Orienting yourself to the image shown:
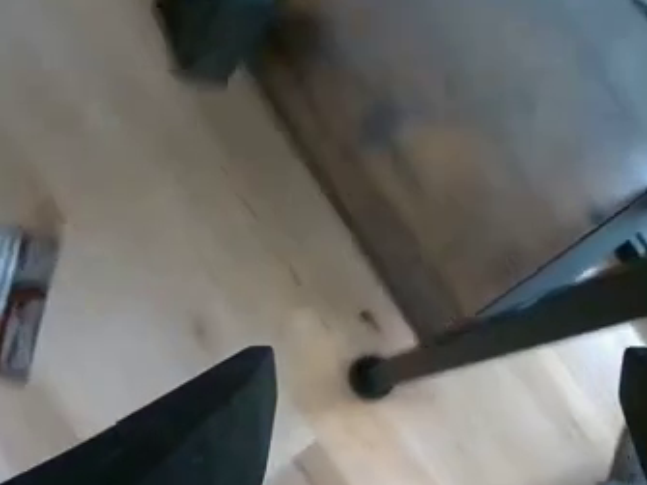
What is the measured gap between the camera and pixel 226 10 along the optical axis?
0.214m

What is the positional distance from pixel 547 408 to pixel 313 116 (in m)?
0.258

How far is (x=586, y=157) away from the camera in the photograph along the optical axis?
0.339 m

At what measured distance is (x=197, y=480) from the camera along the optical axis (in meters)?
0.075

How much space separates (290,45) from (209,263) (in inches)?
5.48

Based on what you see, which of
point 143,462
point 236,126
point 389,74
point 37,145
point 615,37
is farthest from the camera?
point 615,37

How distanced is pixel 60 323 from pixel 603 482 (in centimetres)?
33.7

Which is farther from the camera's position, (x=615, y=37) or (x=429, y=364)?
(x=615, y=37)

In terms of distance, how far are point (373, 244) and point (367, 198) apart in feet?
0.075

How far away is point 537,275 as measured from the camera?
30.4 centimetres

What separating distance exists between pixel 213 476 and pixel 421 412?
325mm

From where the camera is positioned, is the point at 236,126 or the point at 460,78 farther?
the point at 236,126

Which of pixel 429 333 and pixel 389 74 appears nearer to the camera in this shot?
pixel 429 333

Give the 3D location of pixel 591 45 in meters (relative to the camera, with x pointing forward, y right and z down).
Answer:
(0.368, 0.165, -0.121)

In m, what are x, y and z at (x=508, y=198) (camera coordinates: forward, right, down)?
(0.316, 0.097, -0.023)

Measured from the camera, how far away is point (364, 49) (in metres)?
0.320

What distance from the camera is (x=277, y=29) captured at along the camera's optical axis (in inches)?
12.18

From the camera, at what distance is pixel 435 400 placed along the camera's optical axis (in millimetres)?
389

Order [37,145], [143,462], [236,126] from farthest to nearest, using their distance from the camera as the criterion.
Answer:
[236,126]
[37,145]
[143,462]

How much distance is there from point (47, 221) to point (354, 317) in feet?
0.605

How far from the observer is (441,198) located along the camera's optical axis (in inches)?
11.99

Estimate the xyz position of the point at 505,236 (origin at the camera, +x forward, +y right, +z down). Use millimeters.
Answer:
(307, 93, -3)

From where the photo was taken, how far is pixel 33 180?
1.204 feet
